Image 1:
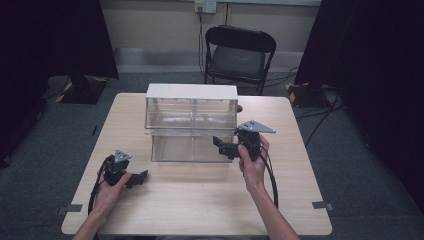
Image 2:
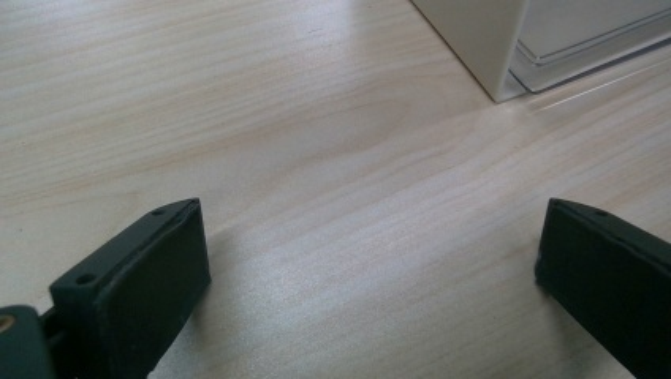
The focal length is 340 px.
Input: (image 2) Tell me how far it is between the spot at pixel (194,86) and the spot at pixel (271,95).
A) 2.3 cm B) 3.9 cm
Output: B
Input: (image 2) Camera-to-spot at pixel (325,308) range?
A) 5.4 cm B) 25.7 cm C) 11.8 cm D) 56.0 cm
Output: C
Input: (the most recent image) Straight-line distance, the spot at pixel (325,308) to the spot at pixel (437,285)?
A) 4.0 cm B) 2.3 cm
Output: A
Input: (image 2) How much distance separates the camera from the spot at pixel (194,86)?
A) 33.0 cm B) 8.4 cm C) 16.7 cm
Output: C
